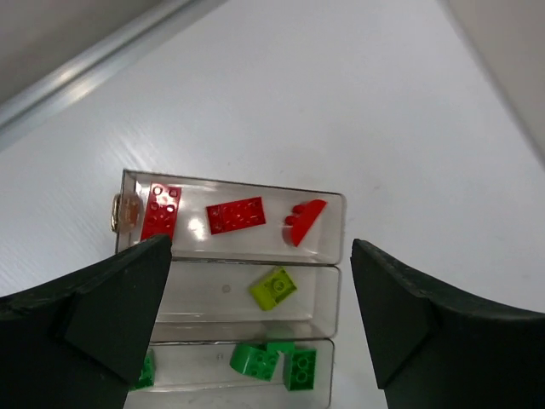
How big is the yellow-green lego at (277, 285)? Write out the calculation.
Real size ≈ 4.9 cm
Endpoints: (255, 301), (290, 276)
Apparent size = √((290 - 255)² + (301 - 276)²) = 43 px
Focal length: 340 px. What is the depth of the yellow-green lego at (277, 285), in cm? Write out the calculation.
Depth = focal length · real size / apparent size = 340 · 4.9 / 43 = 38.7 cm
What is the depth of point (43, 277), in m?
0.339
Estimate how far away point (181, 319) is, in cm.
37.4
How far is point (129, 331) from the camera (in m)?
0.109
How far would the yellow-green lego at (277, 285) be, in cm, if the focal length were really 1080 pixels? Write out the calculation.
Depth = focal length · real size / apparent size = 1080 · 4.9 / 43 = 123.1 cm
